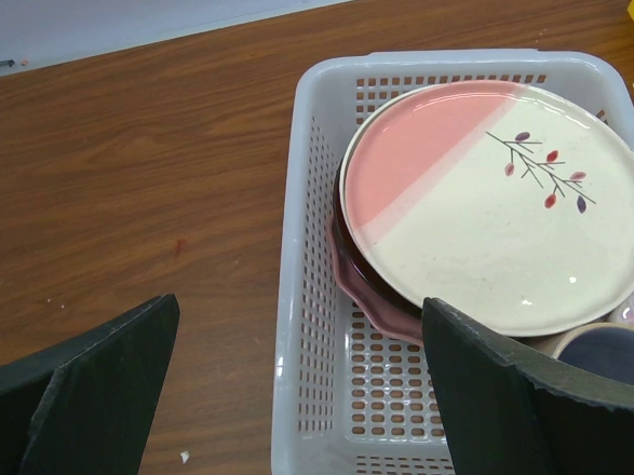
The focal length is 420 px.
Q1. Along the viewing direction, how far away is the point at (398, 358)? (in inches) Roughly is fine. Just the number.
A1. 14

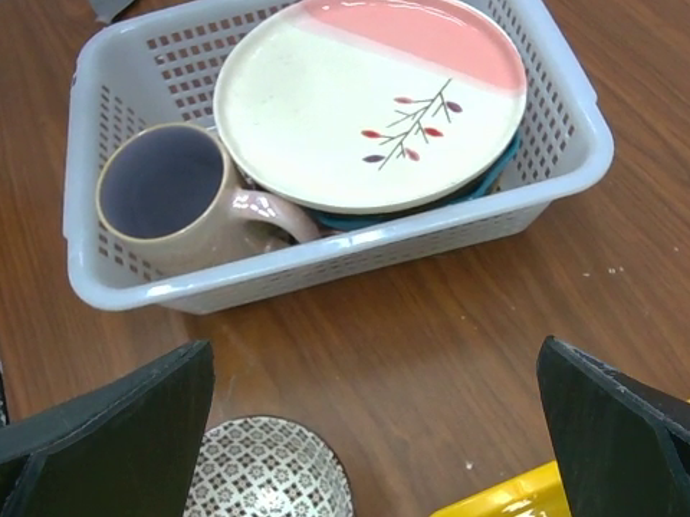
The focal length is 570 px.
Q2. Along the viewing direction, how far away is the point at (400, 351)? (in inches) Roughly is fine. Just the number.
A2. 16

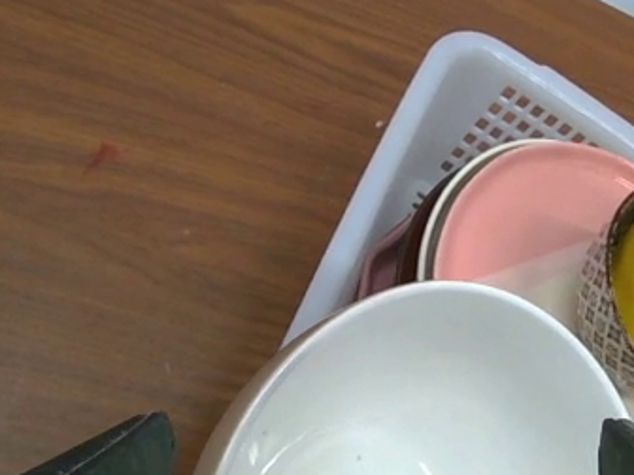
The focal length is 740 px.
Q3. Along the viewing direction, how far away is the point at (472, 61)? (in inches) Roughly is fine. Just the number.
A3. 16

